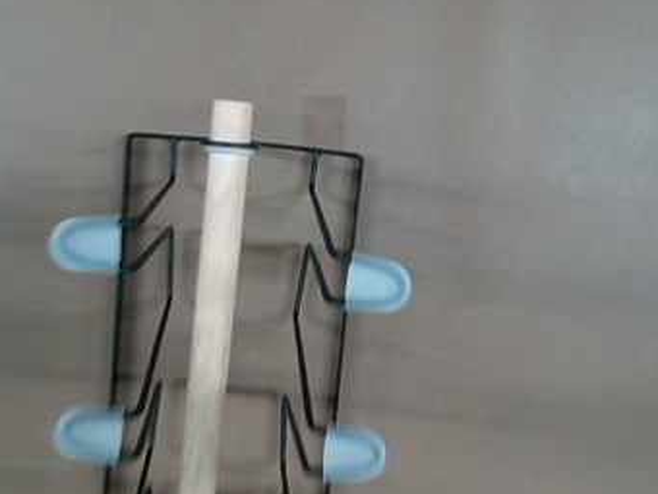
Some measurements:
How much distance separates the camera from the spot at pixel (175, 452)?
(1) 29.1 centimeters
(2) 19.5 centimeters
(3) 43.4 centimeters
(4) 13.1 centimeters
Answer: 3
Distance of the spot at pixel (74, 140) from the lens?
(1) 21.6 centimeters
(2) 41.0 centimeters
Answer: 2
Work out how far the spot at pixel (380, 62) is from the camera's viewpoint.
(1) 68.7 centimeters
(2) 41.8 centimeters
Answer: 2
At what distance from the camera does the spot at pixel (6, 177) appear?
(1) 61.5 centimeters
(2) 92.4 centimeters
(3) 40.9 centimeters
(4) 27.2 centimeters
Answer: 3
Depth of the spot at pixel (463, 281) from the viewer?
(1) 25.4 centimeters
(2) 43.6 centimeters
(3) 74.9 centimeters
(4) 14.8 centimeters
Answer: 2
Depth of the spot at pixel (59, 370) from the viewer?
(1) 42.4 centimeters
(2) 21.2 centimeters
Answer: 1
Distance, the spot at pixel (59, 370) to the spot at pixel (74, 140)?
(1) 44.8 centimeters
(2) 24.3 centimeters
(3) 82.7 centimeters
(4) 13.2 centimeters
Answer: 4
